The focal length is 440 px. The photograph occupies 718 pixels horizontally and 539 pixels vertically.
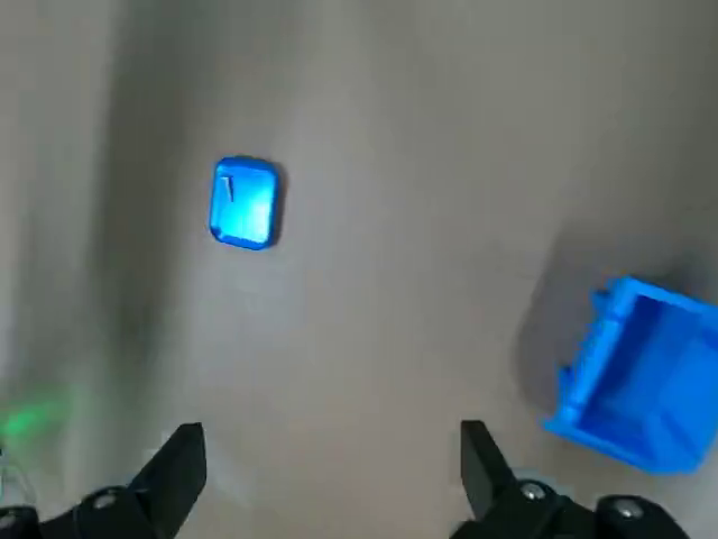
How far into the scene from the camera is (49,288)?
0.689m

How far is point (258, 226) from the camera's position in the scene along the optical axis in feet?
1.760

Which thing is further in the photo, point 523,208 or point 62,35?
point 62,35

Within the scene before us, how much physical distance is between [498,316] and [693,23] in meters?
0.315

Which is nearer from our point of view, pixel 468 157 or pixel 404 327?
pixel 468 157

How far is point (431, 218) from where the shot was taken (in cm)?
47.9

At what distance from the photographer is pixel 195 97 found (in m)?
0.551

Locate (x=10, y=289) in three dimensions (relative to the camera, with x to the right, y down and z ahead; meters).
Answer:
(-0.584, 0.029, 0.719)

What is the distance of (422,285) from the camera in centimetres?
49.5

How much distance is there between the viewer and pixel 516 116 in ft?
1.427

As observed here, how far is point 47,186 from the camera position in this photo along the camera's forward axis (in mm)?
657

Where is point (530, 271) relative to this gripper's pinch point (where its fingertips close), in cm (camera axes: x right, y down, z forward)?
(18.6, -5.5, 29.9)

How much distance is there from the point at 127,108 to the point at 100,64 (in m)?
0.072

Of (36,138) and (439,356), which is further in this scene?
(36,138)

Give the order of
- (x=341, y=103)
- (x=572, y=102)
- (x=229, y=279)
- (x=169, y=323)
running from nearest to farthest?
1. (x=572, y=102)
2. (x=341, y=103)
3. (x=229, y=279)
4. (x=169, y=323)

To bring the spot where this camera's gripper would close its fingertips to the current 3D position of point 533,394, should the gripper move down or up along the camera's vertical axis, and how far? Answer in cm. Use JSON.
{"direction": "down", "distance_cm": 8.0}

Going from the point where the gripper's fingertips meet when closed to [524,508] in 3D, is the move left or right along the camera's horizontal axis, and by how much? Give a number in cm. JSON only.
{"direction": "right", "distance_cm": 4.3}

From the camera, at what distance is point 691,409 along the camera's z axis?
0.397m

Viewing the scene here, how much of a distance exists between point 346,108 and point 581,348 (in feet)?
1.154

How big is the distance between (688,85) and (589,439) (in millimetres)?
338

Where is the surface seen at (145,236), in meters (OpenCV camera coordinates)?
(-0.304, -0.050, 0.612)

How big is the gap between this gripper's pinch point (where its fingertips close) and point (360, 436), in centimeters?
42.5

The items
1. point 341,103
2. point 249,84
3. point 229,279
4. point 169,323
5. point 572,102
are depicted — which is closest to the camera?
point 572,102

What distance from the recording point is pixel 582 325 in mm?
445

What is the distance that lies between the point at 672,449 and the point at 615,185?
25.3cm

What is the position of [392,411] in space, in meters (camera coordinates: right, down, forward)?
(0.039, 0.172, 0.532)

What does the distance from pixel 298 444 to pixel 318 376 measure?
0.105 metres
